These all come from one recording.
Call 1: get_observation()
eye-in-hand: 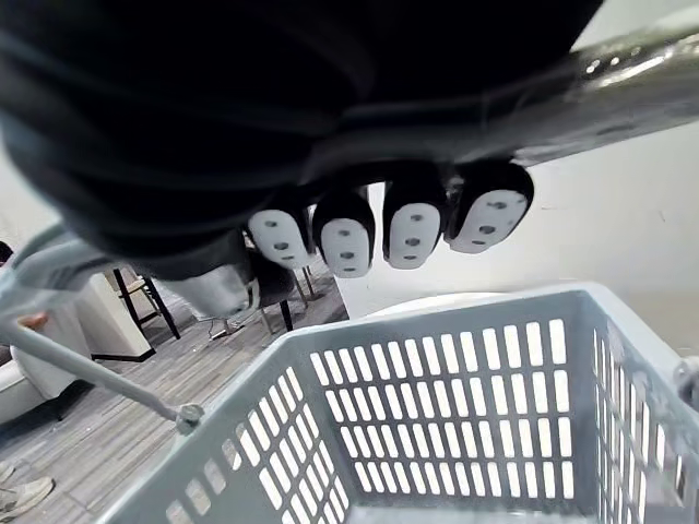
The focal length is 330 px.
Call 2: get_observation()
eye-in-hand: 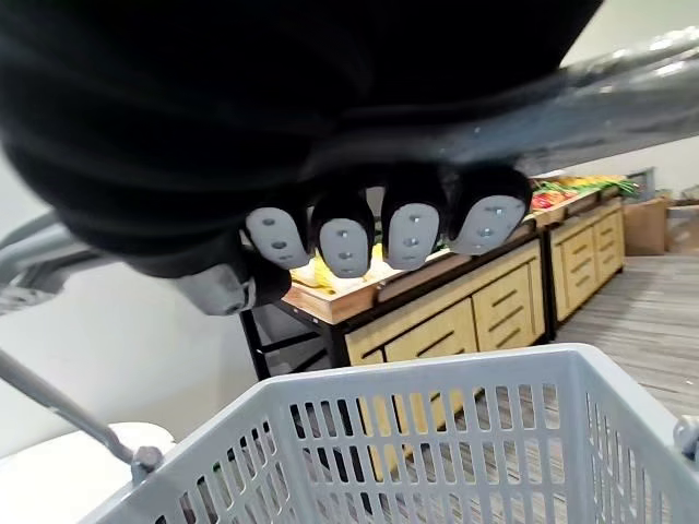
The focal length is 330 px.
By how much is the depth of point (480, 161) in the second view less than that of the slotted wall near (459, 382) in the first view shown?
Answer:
18.8cm
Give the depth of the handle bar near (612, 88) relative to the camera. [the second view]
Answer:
6.2cm
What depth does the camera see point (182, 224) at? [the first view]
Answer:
6.5cm
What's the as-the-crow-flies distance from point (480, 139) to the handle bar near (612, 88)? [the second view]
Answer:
2.4cm
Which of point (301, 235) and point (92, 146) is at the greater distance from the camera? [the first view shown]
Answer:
point (301, 235)
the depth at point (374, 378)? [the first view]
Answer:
28.8cm
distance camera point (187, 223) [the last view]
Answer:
6.6cm
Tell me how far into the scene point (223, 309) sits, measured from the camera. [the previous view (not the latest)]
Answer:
9.3cm
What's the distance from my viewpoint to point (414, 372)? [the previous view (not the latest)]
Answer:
27.3cm
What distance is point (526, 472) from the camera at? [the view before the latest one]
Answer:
26.6cm
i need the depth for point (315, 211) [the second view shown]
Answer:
8.0cm
